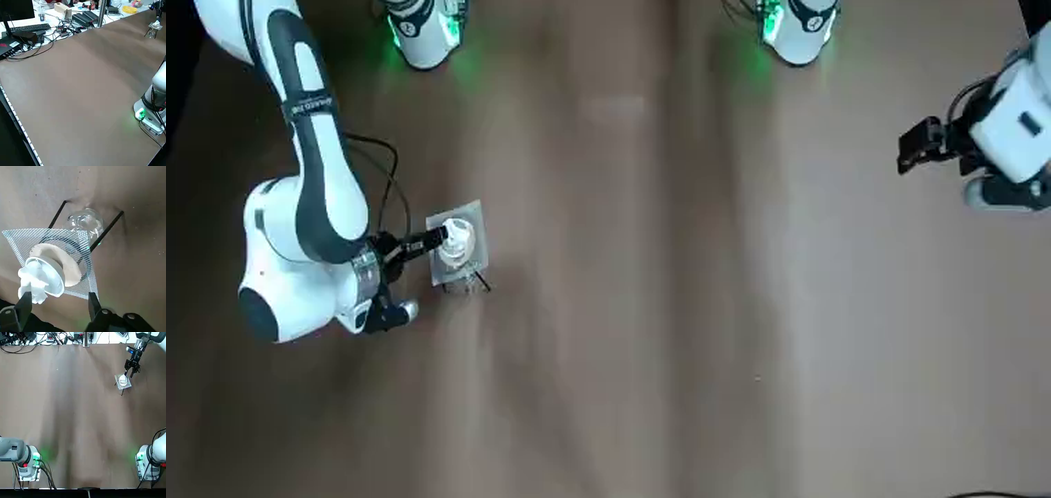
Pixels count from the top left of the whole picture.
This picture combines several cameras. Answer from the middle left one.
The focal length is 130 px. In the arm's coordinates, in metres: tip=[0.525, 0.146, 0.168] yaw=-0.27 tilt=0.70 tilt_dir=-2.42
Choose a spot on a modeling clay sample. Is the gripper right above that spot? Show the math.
Modeling clay sample: pixel (34, 284)
Spot straight below the gripper: (65, 288)
Error right in the image ≈ -0.032 m
Error up in the image ≈ 0.013 m
Image right, in the arm's axes = (cos(yaw), sin(yaw)) = (cos(-0.27), sin(-0.27)) = (0.964, -0.267)
Image up, in the arm's axes = (-sin(yaw), cos(yaw)) = (0.267, 0.964)
Move = error right × image right + error up × image up = -0.032 × (0.964, -0.267) + 0.013 × (0.267, 0.964) = (-0.027, 0.021) m
Target = tip + move = (0.525, 0.146) + (-0.027, 0.021) = (0.498, 0.167) m
Length of the move = √((-0.027)² + 0.021²) = 0.034 m
Lined up (within 0.02 m)? 0.034 ≥ 0.02, so no
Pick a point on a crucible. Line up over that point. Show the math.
Crucible: pixel (55, 276)
Spot straight below the gripper: (65, 288)
Error right in the image ≈ -0.013 m
Error up in the image ≈ 0.015 m
Image right, in the arm's axes = (cos(yaw), sin(yaw)) = (cos(-0.27), sin(-0.27)) = (0.964, -0.267)
Image up, in the arm's axes = (-sin(yaw), cos(yaw)) = (0.267, 0.964)
Move = error right × image right + error up × image up = -0.013 × (0.964, -0.267) + 0.015 × (0.267, 0.964) = (-0.009, 0.018) m
Target = tip + move = (0.525, 0.146) + (-0.009, 0.018) = (0.516, 0.164) m
Length of the move = √((-0.009)² + 0.018²) = 0.02012 m
Lined up before the move (within 0.02 m)? 0.02012 ≥ 0.02, so no
